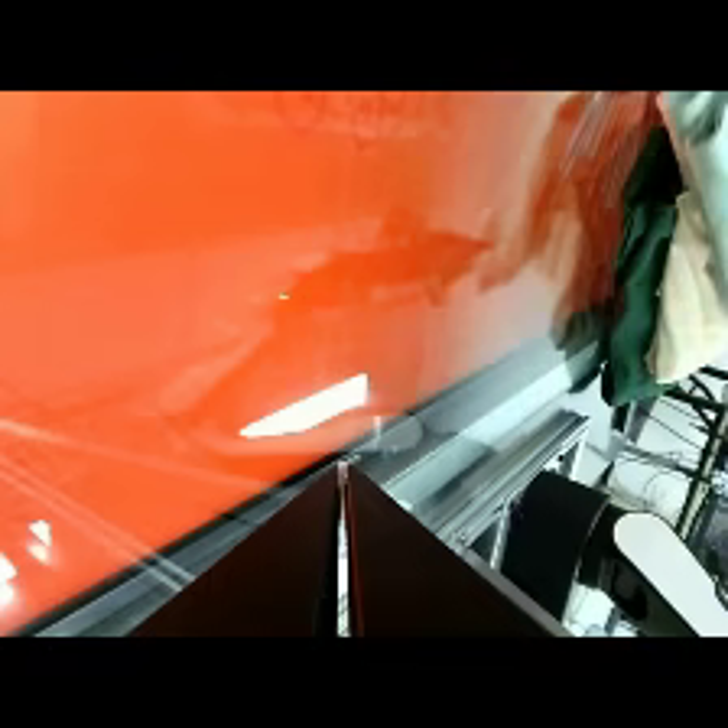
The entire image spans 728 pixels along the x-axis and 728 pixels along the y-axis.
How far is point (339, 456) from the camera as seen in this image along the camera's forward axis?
0.50 meters

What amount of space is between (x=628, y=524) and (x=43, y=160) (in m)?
0.61

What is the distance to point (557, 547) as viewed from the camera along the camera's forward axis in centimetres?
72.7

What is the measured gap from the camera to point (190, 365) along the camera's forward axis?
0.35 metres

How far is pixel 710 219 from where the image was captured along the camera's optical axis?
28.35 inches

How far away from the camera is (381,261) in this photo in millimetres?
451

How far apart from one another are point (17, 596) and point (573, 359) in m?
0.66

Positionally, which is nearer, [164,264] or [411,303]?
[164,264]

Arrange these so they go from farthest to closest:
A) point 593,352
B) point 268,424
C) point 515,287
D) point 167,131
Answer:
point 593,352
point 515,287
point 268,424
point 167,131

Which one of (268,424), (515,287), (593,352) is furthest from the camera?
(593,352)

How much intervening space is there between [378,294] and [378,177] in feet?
0.24

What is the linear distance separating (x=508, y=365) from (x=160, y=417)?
16.35 inches

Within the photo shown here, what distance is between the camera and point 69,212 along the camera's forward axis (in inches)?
10.64

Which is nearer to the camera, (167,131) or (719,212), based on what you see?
(167,131)

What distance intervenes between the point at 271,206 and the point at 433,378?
25.0 cm

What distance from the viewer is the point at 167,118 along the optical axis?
0.949ft

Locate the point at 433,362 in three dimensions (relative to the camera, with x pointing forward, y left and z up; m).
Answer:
(0.560, -0.068, 0.010)

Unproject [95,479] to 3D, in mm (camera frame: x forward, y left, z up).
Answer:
(327, 102, -43)

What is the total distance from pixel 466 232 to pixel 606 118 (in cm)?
23.1

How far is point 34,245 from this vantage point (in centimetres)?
26.3

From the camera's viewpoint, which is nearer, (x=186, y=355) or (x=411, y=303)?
(x=186, y=355)

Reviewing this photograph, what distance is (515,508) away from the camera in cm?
74.2

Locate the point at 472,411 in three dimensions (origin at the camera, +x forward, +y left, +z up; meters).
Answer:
(0.649, -0.111, -0.029)
